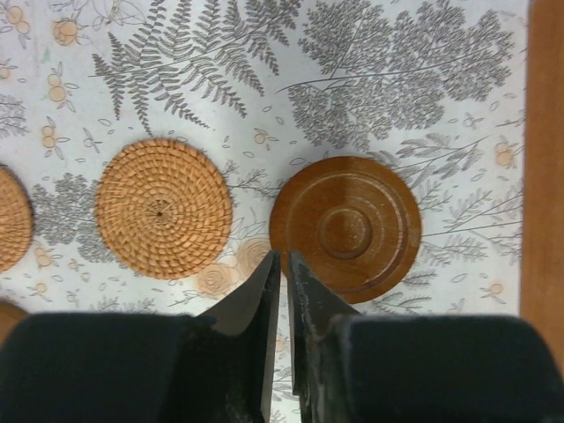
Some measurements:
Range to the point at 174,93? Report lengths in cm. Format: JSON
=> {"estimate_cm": 25.0}
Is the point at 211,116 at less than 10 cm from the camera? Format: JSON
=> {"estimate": false}
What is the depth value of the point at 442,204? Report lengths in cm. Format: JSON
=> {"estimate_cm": 25.1}
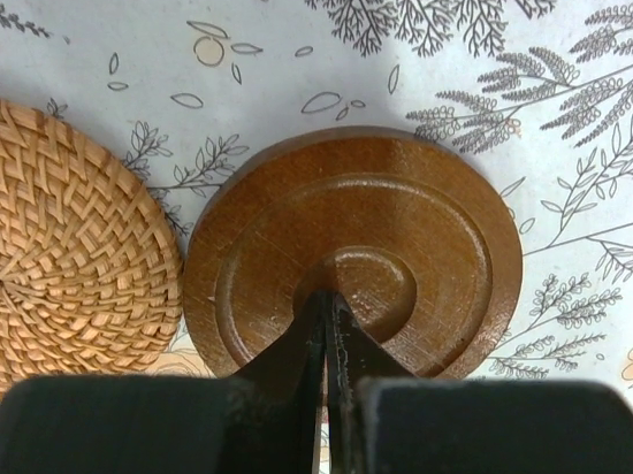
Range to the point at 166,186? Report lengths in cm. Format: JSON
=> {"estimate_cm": 13.2}
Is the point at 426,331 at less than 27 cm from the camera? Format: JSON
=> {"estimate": true}
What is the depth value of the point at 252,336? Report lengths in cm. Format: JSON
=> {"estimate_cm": 15.0}
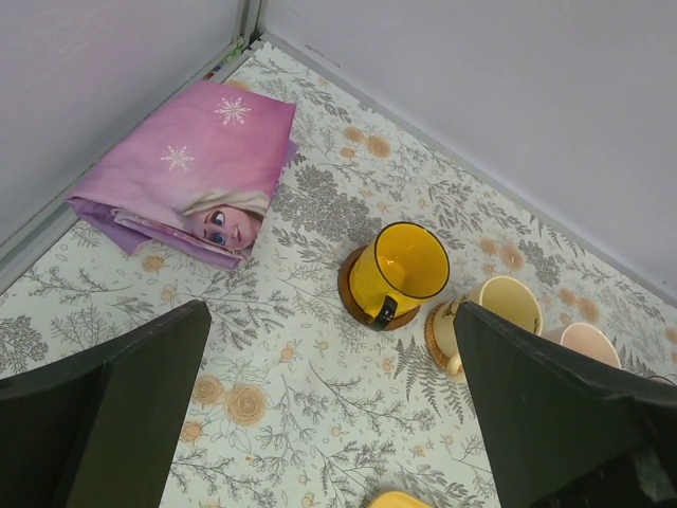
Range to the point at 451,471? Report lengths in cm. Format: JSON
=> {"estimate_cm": 44.3}
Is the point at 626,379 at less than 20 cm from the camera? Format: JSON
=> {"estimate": true}
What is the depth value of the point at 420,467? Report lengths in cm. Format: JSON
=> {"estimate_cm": 43.4}
